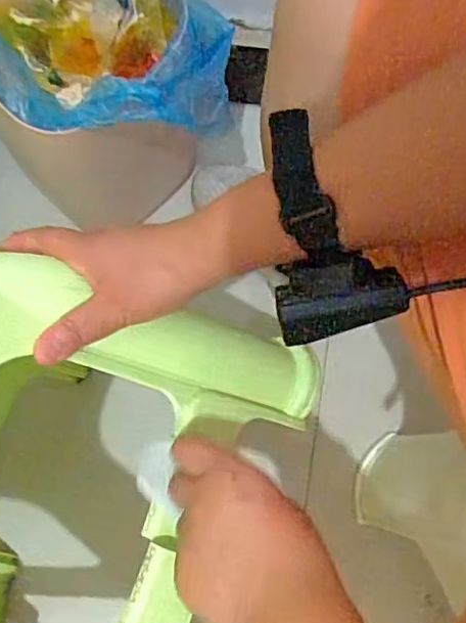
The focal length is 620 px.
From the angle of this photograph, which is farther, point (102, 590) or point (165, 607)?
point (102, 590)

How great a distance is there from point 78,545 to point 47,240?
1.412 ft

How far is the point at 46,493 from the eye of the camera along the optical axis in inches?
26.72

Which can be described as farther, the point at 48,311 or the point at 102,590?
the point at 102,590

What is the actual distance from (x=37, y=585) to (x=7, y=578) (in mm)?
33

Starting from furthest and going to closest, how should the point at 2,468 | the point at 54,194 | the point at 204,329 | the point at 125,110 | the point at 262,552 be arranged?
the point at 54,194 > the point at 2,468 > the point at 125,110 > the point at 204,329 > the point at 262,552

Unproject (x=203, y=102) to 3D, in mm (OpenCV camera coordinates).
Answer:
(-26, -183, 541)

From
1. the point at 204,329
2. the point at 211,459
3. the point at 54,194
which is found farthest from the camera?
the point at 54,194

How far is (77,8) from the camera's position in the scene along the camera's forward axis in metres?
0.62

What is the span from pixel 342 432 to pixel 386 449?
0.05 m

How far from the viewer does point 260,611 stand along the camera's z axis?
27.9 centimetres

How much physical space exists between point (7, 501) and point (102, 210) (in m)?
0.36

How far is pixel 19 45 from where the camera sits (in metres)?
0.56

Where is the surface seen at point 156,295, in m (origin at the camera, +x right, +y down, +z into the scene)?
(-0.043, -0.009, 0.344)

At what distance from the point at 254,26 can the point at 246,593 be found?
0.62m

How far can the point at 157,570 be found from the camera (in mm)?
363

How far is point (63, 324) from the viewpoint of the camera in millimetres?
345

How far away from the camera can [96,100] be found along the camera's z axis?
493 millimetres

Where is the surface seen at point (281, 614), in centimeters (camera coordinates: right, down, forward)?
(2.1, 13.5, 27.8)

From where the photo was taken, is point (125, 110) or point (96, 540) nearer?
point (125, 110)

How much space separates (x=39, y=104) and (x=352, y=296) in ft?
1.19

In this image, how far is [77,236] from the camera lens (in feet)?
1.22

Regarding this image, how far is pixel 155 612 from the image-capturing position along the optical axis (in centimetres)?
36.2
